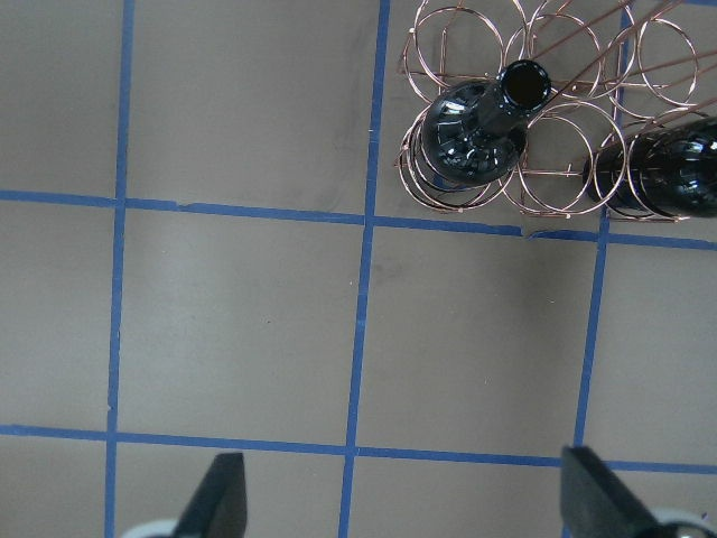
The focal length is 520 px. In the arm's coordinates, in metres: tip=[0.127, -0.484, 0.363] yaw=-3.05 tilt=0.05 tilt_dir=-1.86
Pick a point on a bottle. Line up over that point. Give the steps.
Bottle: pixel (474, 131)
Going straight down, the gripper lands at: (367, 310)
Error right in the picture ≈ 0.064 m
Error up in the picture ≈ 0.137 m
Picture right, in the arm's axes = (cos(yaw), sin(yaw)) = (cos(-3.05), sin(-3.05)) = (-0.996, -0.091)
Picture up, in the arm's axes = (-sin(yaw), cos(yaw)) = (0.091, -0.996)
Move = error right × picture right + error up × picture up = 0.064 × (-0.996, -0.091) + 0.137 × (0.091, -0.996) = (-0.051, -0.142) m
New position = tip + move = (0.127, -0.484) + (-0.051, -0.142) = (0.076, -0.626) m
Distance to move = √((-0.051)² + (-0.142)²) = 0.151 m
Lined up to begin with (within 0.02 m)? 0.151 ≥ 0.02, so no
